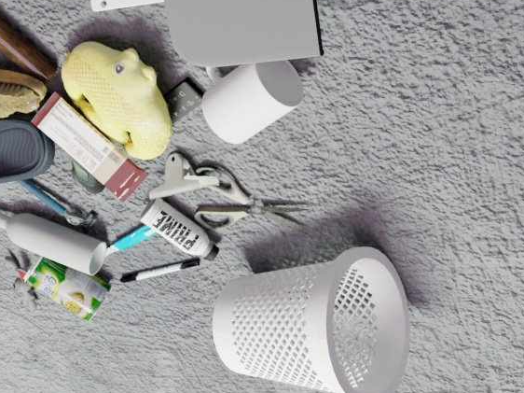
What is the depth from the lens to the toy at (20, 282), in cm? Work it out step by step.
Edge pixels: (7, 254), (33, 310)
Real span across the line of sight ≈ 10.0 cm
Span in the image = √((33 − 7)² + (310 − 254)²) = 62 px
Focal length ≈ 860 px
Distance from the camera = focal length × real span ÷ span in the image = 860 × 10.0 ÷ 62 = 138.7 cm
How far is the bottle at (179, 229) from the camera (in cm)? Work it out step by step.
Edge pixels: (147, 207), (215, 257)
Real span across the line of sight ≈ 11.7 cm
Span in the image = √((215 − 147)² + (257 − 207)²) = 84 px
Distance from the camera = focal length × real span ÷ span in the image = 860 × 11.7 ÷ 84 = 119.8 cm
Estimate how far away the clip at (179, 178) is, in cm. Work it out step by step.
Edge pixels: (148, 194), (219, 180)
Real span across the line of sight ≈ 9.5 cm
Span in the image = √((219 − 148)² + (194 − 180)²) = 72 px
Distance from the camera = focal length × real span ÷ span in the image = 860 × 9.5 ÷ 72 = 113.5 cm
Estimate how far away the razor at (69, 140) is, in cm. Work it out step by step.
Edge pixels: (38, 110), (109, 188)
Real span across the line of sight ≈ 13.9 cm
Span in the image = √((109 − 38)² + (188 − 110)²) = 105 px
Distance from the camera = focal length × real span ÷ span in the image = 860 × 13.9 ÷ 105 = 113.8 cm
